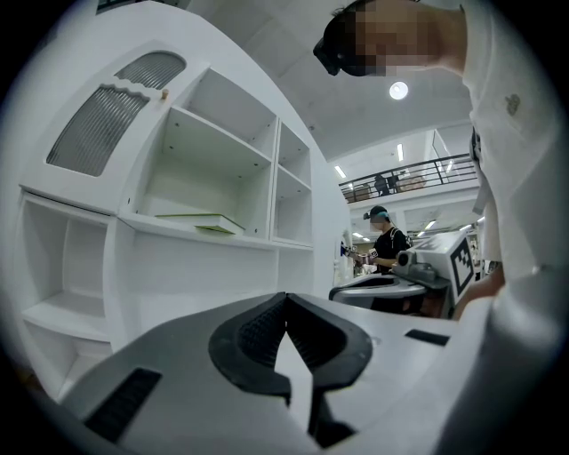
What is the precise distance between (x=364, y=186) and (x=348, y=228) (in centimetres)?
268.5

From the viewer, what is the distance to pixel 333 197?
1.64m

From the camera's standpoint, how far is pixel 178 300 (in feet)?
1.25

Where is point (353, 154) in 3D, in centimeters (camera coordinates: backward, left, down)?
(-409.2, -236.7, -256.4)

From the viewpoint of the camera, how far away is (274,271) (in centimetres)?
74.2

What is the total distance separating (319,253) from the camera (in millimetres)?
1149

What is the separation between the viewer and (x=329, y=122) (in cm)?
360.0

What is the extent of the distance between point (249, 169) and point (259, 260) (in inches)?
17.55

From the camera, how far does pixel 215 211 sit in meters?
0.53

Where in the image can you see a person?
[384, 239]

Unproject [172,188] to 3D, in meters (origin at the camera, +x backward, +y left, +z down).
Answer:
(-0.411, 0.429, -0.145)

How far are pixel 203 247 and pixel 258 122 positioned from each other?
2.202 feet

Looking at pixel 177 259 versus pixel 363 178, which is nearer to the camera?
pixel 177 259

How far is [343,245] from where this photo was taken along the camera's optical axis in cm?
162.9

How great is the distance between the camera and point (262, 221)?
460mm

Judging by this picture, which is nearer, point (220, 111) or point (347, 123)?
point (220, 111)

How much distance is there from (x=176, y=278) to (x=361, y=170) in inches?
222.17
